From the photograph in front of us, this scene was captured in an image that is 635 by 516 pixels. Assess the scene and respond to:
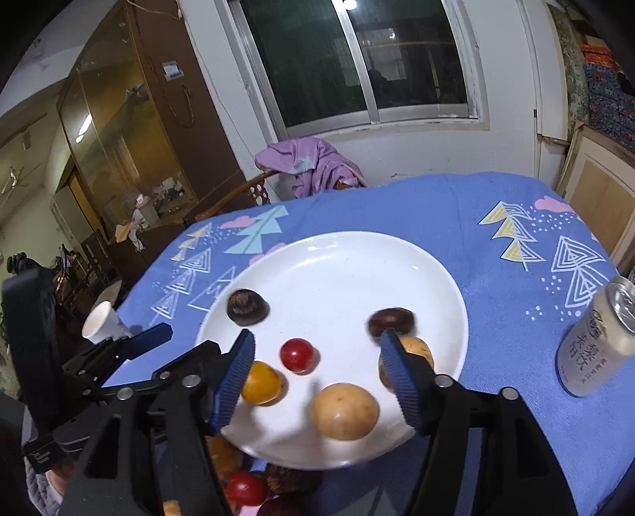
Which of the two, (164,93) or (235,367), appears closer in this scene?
(235,367)

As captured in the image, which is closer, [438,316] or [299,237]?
[438,316]

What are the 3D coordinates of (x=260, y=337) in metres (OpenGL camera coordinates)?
(-0.063, -0.072, -0.249)

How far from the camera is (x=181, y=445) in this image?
0.145 feet

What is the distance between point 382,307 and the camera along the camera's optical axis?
0.236m

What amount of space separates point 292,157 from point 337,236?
0.799 metres

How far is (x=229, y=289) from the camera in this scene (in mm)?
280

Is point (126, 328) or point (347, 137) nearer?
point (126, 328)

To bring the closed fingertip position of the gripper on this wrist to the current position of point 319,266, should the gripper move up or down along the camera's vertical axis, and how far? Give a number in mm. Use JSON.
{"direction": "up", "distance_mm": 42}

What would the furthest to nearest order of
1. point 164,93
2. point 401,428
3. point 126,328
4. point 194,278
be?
point 164,93 → point 194,278 → point 126,328 → point 401,428

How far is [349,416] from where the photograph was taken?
136 millimetres

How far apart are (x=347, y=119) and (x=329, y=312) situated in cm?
123.5

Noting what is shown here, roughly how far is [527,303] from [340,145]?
3.833ft

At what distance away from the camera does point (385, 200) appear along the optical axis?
1.276ft

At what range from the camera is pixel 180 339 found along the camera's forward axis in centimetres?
28.9

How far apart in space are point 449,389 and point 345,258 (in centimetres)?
23.1

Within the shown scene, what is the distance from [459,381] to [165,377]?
0.681ft

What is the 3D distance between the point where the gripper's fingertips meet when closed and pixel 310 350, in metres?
0.073

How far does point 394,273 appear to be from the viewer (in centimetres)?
25.6

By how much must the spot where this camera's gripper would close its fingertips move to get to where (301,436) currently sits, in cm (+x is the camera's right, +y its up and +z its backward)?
(-1.5, -9.0, -2.6)

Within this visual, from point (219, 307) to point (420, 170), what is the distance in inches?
46.53

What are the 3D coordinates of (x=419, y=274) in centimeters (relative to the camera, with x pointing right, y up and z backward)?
(10.1, -0.4, -23.2)

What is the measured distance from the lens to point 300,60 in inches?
37.47

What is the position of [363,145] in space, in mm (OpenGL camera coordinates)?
(222, 628, -1103)

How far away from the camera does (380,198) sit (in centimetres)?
39.5

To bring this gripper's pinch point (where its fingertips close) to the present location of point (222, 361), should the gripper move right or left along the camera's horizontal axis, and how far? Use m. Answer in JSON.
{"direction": "left", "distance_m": 0.039}

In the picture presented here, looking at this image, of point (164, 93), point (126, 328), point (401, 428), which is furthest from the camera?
point (164, 93)
